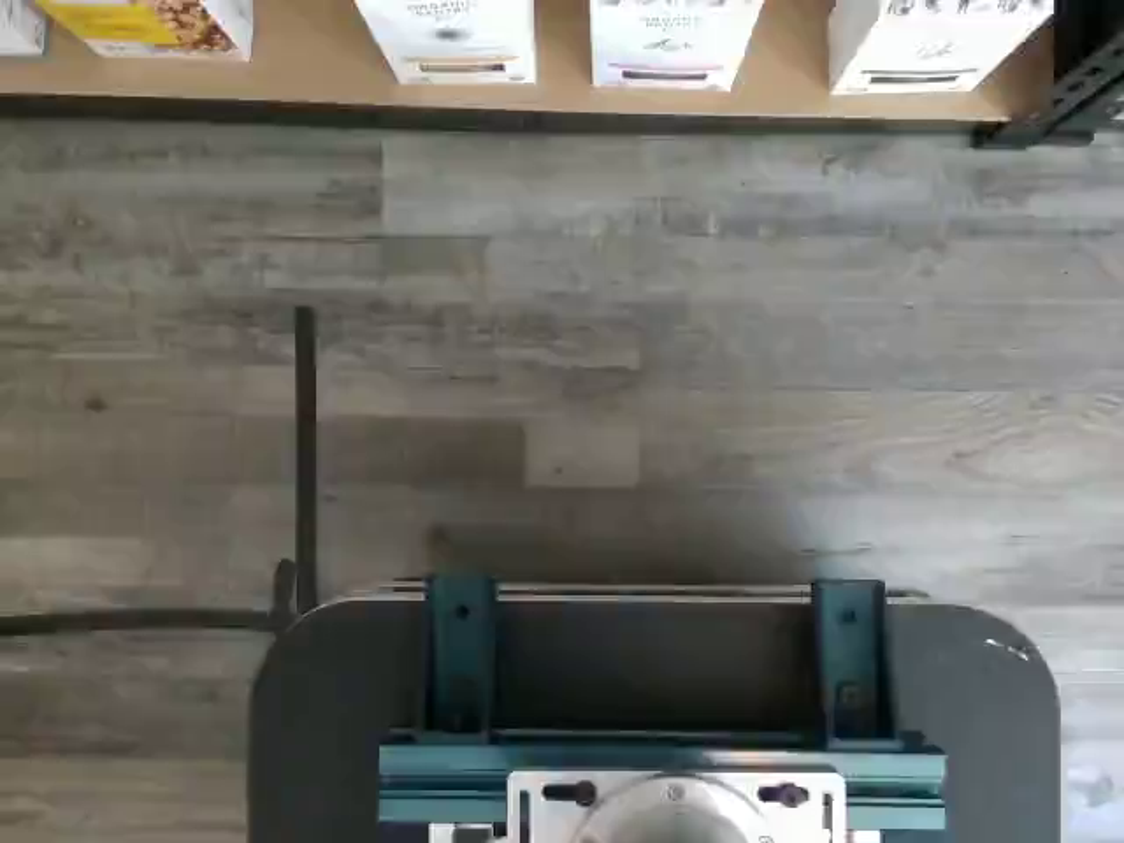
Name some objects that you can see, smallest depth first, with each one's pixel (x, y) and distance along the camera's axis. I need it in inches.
white box: [875, 46], 31.3 in
white box: [685, 44], 31.8 in
white box: [422, 41], 32.3 in

